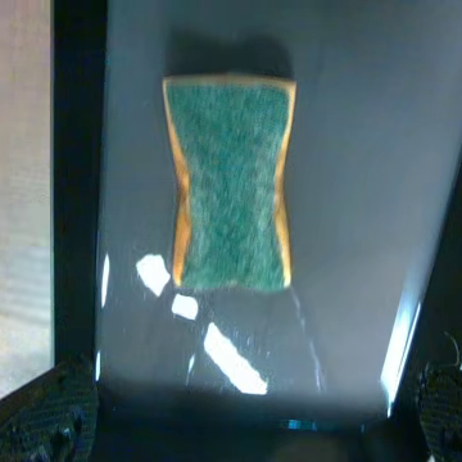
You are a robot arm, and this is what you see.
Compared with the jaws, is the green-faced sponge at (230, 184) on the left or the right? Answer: left
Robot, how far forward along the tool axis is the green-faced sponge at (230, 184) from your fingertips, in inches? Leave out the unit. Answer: 3.7
